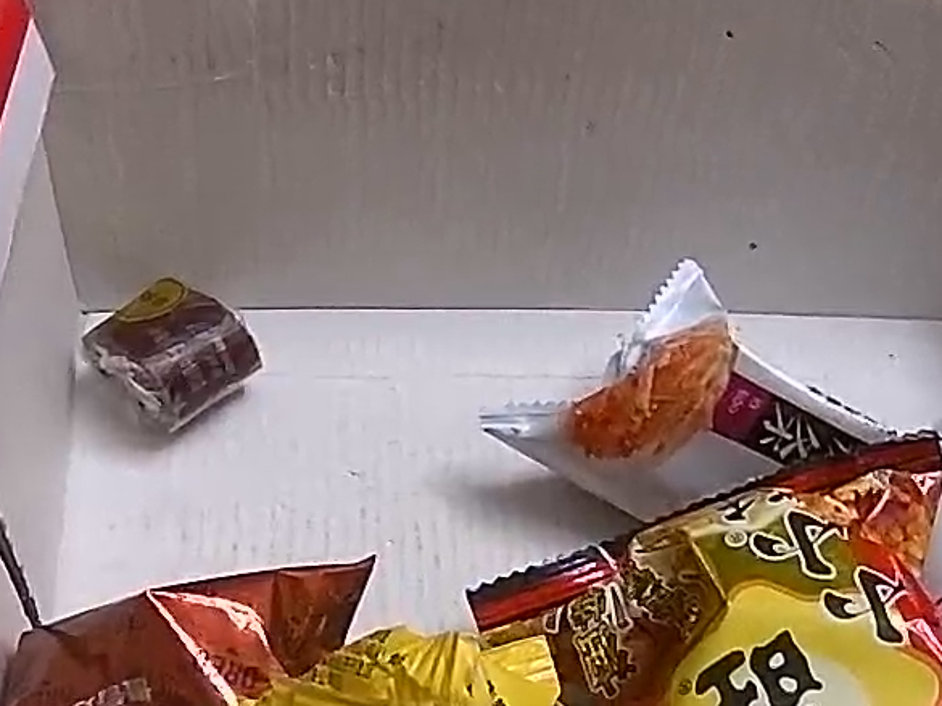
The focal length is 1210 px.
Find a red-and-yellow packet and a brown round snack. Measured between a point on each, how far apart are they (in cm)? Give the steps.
Red-and-yellow packet: pixel (788, 671), depth: about 19.4 cm
Brown round snack: pixel (169, 357), depth: about 27.9 cm
Difference across the image: about 13.1 cm
Depth difference = 27.9 - 19.4 = 8.5 cm
Distance = sqrt(difference across the image^2 + depth difference^2) = sqrt(13.1^2 + 8.5^2) = 15.6 cm
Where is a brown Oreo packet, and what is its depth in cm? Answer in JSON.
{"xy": [113, 689], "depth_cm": 19.6}
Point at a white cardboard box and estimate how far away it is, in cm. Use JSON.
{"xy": [532, 137], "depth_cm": 27.8}
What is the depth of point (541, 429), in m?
0.263
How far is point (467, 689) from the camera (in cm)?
14.2
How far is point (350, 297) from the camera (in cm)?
31.8
